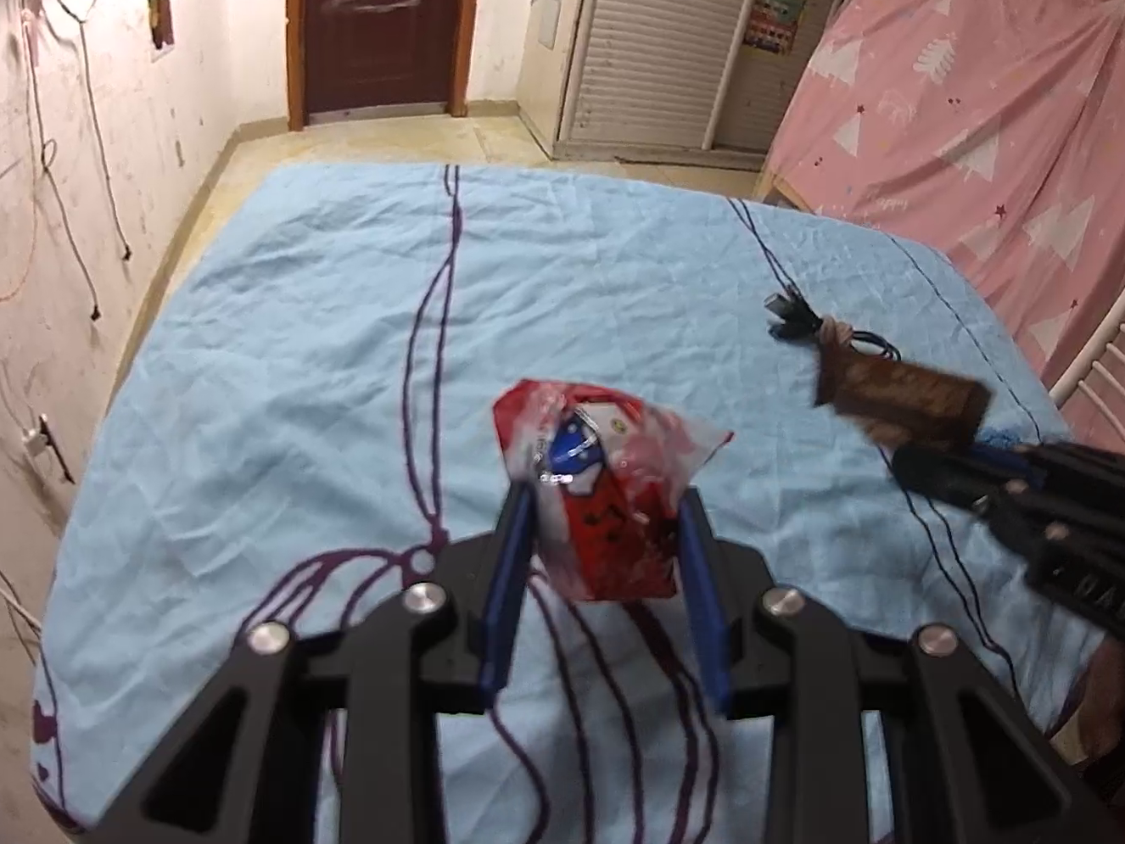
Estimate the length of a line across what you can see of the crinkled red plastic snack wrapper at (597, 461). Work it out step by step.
True span ≈ 4.8 cm
Endpoints: (552, 584), (623, 393)
Span in the image = √((623 − 552)² + (584 − 393)²) = 204 px
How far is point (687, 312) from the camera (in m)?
0.263
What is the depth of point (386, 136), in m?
2.039
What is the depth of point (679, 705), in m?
0.129
